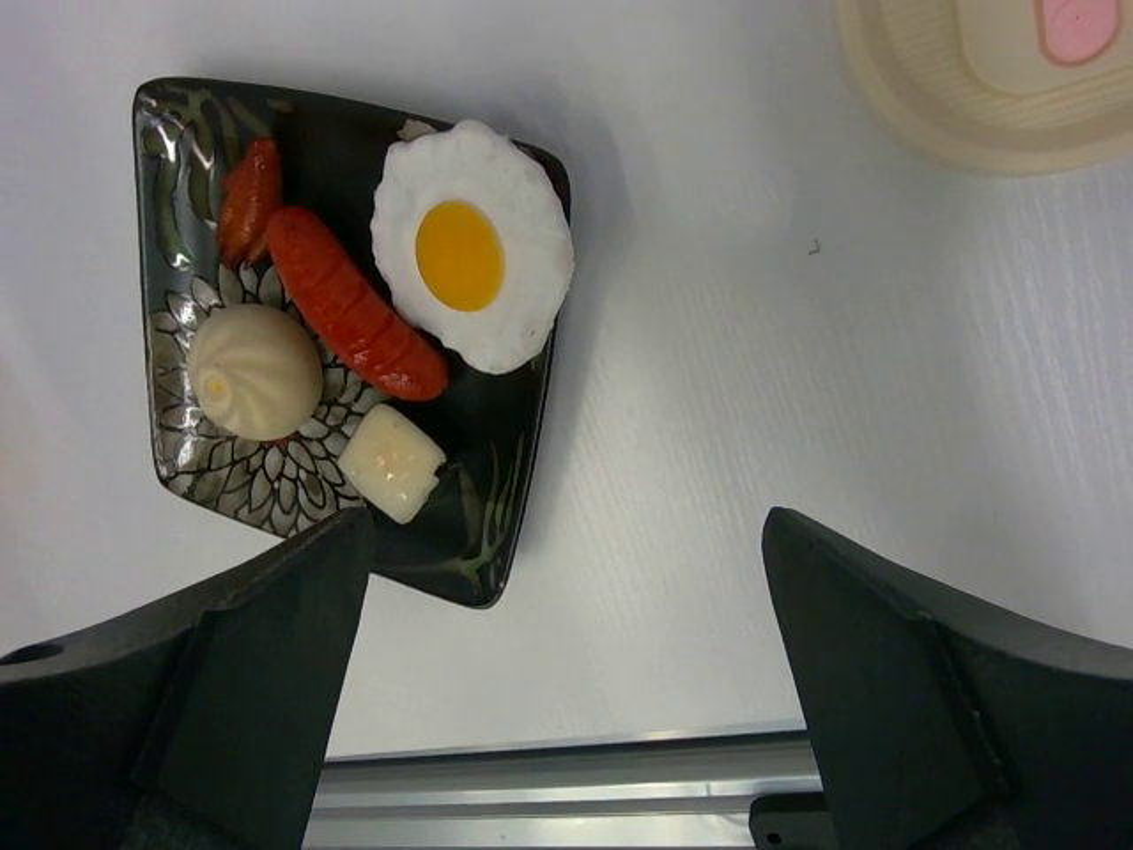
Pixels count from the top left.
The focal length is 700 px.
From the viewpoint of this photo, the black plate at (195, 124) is 27 centimetres away.
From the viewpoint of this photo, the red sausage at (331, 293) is 27 centimetres away.
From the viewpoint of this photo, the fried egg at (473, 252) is 25 centimetres away.
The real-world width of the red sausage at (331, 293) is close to 3 centimetres.
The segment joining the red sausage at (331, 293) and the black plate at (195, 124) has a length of 9 centimetres.
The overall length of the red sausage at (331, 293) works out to 9 centimetres.
